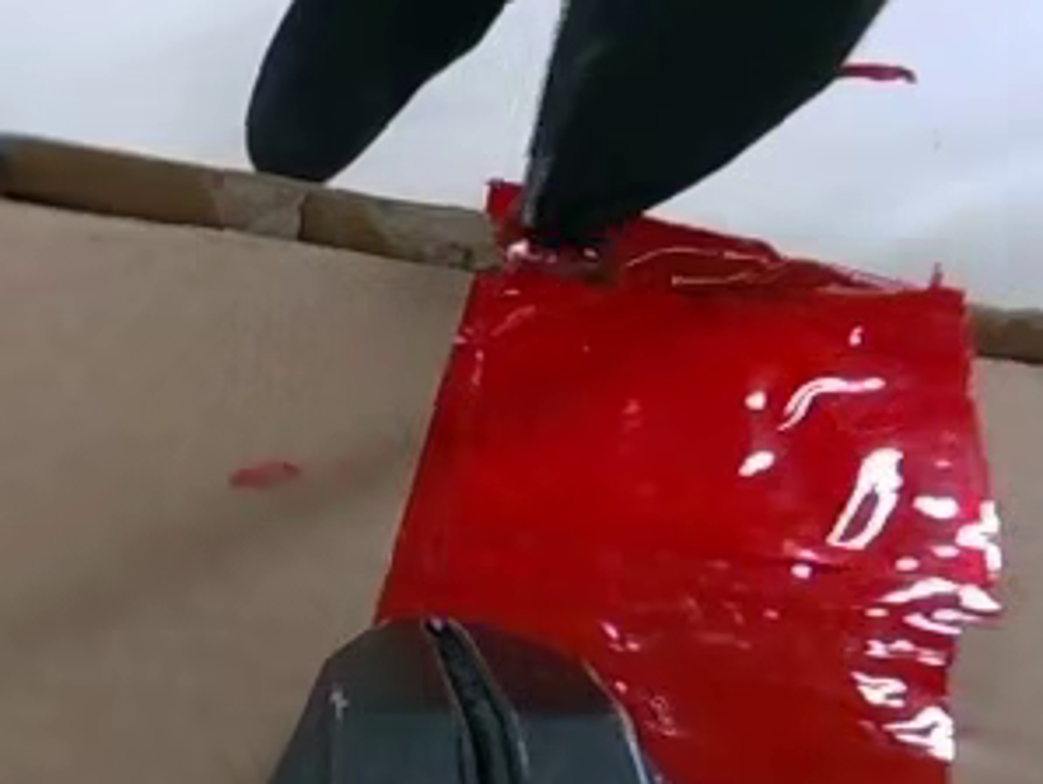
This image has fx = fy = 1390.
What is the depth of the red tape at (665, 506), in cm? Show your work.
Actual size ≈ 4.6 cm
Endpoints: (429, 440), (992, 598)
Apparent size = sqrt((992 - 429)^2 + (598 - 440)^2) = 585 px
Distance from the camera = focal length * actual size / apparent size = 1390 * 4.6 / 585 = 10.9 cm
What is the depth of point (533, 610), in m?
0.107
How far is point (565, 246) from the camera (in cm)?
13.6
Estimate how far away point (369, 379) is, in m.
0.121
